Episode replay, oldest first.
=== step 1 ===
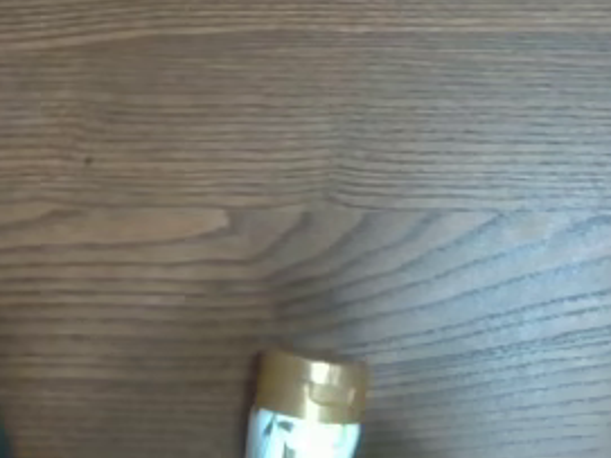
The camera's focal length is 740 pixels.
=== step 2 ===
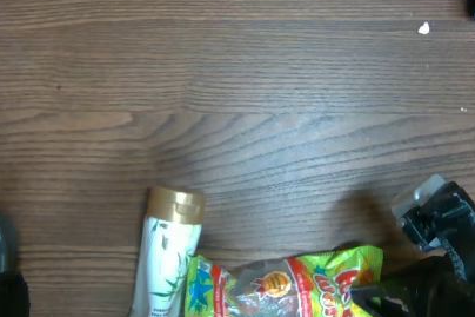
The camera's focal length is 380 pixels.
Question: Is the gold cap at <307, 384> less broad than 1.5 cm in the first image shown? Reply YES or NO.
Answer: NO

